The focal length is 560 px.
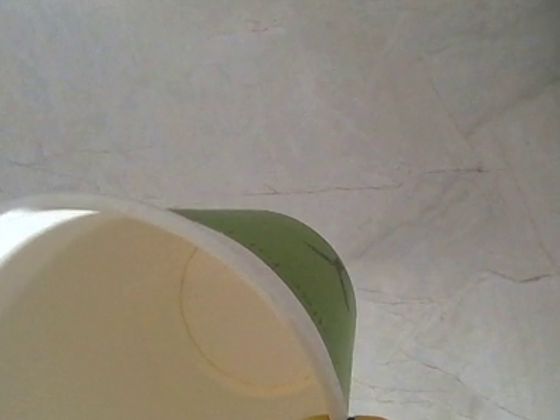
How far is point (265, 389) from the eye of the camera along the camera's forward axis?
0.533ft

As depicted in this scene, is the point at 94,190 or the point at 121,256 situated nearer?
the point at 121,256

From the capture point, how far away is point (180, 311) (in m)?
0.163

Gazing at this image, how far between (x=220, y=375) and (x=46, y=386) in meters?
0.049

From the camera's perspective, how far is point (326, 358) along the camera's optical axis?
0.088 m

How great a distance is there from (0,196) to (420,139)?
0.231m

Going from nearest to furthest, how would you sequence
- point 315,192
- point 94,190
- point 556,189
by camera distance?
1. point 556,189
2. point 315,192
3. point 94,190

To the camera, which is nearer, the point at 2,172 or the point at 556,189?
the point at 556,189

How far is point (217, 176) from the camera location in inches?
11.18

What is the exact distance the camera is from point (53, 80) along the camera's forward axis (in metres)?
0.316

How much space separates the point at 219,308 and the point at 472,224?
134 millimetres

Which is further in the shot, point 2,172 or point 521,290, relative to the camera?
point 2,172

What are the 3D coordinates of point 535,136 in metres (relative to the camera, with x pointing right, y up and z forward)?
(0.113, 0.032, 0.237)

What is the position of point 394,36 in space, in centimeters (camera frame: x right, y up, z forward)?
(5.4, 8.1, 25.9)

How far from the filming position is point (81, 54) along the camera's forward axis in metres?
0.311

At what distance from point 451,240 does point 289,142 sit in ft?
0.295

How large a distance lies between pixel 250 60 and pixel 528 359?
0.632ft

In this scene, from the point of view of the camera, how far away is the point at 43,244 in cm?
12.3

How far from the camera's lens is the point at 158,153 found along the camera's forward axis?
29.5cm

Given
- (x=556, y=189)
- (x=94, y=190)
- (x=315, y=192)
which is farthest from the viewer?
(x=94, y=190)

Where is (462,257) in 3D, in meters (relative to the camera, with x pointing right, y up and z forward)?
(0.083, -0.021, 0.245)

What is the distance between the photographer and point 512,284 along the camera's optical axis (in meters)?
0.237

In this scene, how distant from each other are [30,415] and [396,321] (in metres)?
0.165
